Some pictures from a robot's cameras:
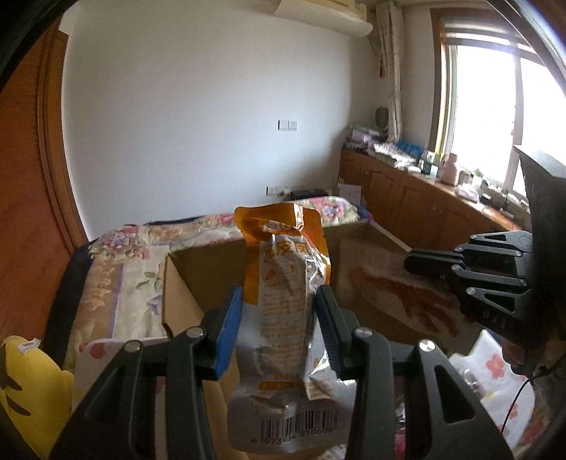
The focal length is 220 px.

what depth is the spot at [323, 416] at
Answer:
About 0.076 m from the camera.
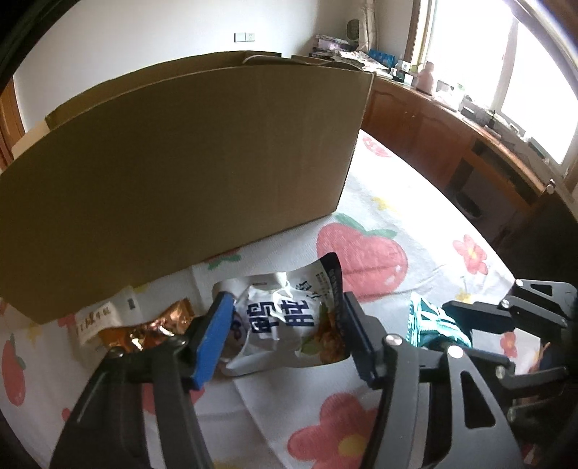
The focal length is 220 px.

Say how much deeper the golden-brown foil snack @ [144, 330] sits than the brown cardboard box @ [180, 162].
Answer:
Roughly 0.021 m.
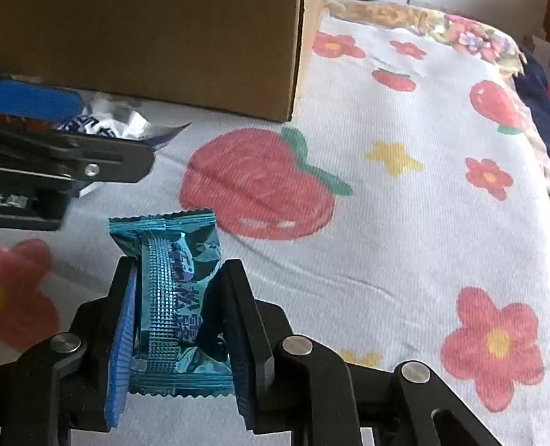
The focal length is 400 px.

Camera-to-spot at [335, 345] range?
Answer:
The camera is 0.140 m from the spot at [335, 345].
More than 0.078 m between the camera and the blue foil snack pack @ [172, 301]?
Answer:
yep
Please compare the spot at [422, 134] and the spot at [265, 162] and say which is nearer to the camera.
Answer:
The spot at [265, 162] is closer.
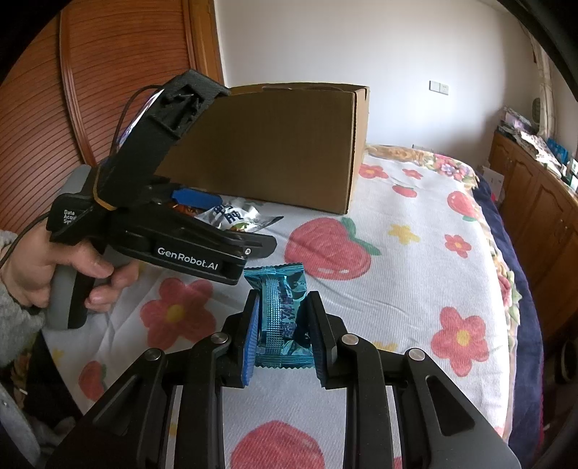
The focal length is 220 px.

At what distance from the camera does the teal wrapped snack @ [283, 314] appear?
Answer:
Looks like 0.105 m.
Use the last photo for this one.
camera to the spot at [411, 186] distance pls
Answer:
About 0.262 m from the camera.
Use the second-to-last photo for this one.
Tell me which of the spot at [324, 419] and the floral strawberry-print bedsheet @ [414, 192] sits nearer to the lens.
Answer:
the spot at [324, 419]
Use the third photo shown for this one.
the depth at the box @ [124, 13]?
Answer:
That's 0.183 m.
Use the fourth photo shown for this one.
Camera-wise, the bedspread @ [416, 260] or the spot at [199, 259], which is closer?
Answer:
The spot at [199, 259] is closer to the camera.
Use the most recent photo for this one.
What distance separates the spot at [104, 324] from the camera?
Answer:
Maybe 0.135 m.
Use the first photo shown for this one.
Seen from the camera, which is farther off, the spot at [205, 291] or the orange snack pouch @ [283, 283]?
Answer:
The spot at [205, 291].
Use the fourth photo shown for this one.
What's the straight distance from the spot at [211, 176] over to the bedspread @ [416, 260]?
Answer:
My estimate is 0.240 m.
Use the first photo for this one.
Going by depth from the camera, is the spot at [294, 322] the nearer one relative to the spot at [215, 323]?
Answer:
nope
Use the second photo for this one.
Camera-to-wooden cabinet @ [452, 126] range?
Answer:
Approximately 0.810 m.
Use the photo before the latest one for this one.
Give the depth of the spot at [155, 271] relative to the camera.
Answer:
About 0.109 m.
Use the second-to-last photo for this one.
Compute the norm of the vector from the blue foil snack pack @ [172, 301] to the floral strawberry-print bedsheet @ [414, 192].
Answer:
That's roughly 0.140 m.
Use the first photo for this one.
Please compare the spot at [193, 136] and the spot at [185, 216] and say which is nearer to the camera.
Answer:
The spot at [193, 136] is nearer.
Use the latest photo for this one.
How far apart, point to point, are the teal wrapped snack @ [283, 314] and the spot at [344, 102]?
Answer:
roughly 0.159 m
